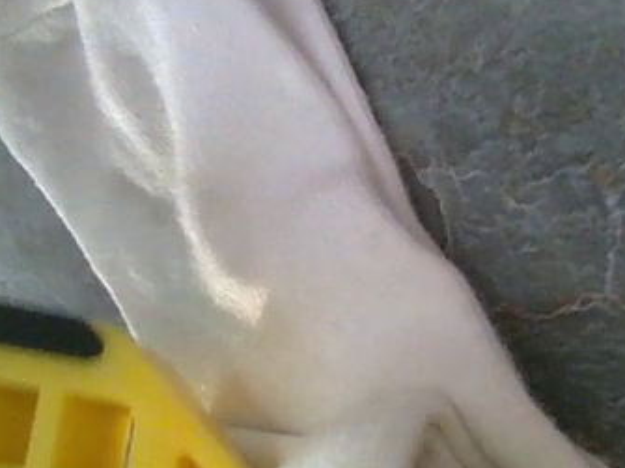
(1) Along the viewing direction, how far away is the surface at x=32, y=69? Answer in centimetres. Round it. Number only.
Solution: 15
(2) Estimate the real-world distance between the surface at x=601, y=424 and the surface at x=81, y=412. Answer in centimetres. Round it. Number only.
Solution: 7
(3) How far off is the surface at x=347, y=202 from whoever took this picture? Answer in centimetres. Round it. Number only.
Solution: 10
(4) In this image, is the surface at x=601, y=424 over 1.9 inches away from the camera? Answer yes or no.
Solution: Yes.
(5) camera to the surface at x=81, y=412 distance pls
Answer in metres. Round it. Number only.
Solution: 0.10
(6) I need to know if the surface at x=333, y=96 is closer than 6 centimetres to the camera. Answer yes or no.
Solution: No.
